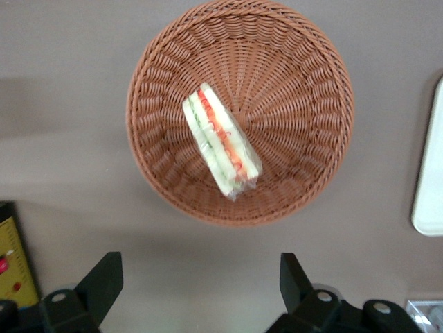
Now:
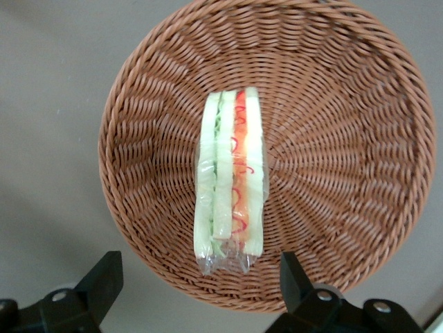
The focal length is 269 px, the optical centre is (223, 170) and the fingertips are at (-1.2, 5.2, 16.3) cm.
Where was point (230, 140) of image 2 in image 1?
[209, 123]
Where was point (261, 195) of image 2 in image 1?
[241, 143]
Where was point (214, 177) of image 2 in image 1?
[211, 149]
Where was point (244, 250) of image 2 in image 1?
[248, 177]
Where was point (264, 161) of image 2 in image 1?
[234, 123]
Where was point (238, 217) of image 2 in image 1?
[235, 162]
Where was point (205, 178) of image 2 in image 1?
[207, 153]
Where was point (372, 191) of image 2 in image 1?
[321, 123]
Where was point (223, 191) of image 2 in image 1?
[219, 153]
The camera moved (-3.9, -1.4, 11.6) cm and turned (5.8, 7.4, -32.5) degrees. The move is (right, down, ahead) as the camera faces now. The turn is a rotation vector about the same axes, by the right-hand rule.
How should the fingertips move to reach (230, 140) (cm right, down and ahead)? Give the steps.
Match in image 1: (209, 123)
Lens distortion: small
Corrected for the turn = (209, 123) rotated by (-5.8, -7.4, 32.5) degrees = (196, 139)
Shift in x = 196 - 230 = -34 px
Pixels from centre = 196 - 223 = -27 px
Depth = (focal length · move right - pixels from centre · move ahead) / shift = (269 · (-3.9) - (-27) · 11.6) / (-34) = (-1049.1 - (-313.2)) / (-34) = -735.9 / (-34) = 21.6 cm
Right of the camera = (x - centre x) · depth / focal length = (230 - 223) · 21.6 / 269 = 0.6 cm
Down from the camera = (y - centre y) · depth / focal length = (140 - 170) · 21.6 / 269 = -2.4 cm
From the fingertips = (right, down, depth) - fingertips = (0.6, -2.4, 21.6) - (-1.2, 5.2, 16.3) = (1.8, -7.6, 5.3) cm
Would closing now pinch that exact spot? no
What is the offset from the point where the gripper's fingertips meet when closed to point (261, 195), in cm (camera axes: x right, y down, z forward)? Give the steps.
Match in image 1: (241, 143)
Lens distortion: small
Corrected for the turn = (241, 143) rotated by (-5.8, -7.4, 32.5) degrees = (212, 173)
Shift in x = 212 - 261 = -49 px
Pixels from centre = 212 - 223 = -11 px
Depth = (focal length · move right - pixels from centre · move ahead) / shift = (269 · (-3.9) - (-11) · 11.6) / (-49) = (-1049.1 - (-127.6)) / (-49) = -921.5 / (-49) = 18.8 cm
Right of the camera = (x - centre x) · depth / focal length = (261 - 223) · 18.8 / 269 = 2.7 cm
Down from the camera = (y - centre y) · depth / focal length = (195 - 170) · 18.8 / 269 = 1.7 cm
From the fingertips = (right, down, depth) - fingertips = (2.7, 1.7, 18.8) - (-1.2, 5.2, 16.3) = (3.9, -3.5, 2.5) cm
Would closing now pinch that exact spot? no
